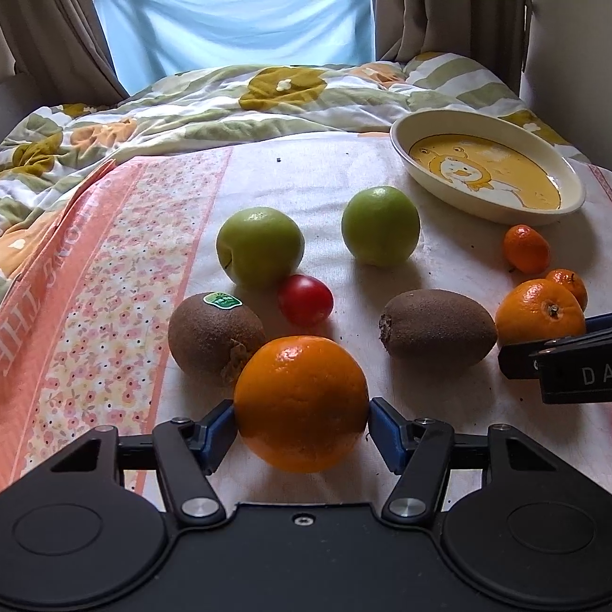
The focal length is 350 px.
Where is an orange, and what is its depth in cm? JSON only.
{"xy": [300, 396], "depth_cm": 12.5}
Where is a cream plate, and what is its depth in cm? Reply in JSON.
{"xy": [491, 168], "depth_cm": 29.6}
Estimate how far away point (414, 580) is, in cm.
4.3
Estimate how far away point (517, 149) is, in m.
0.310
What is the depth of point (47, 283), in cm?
26.2
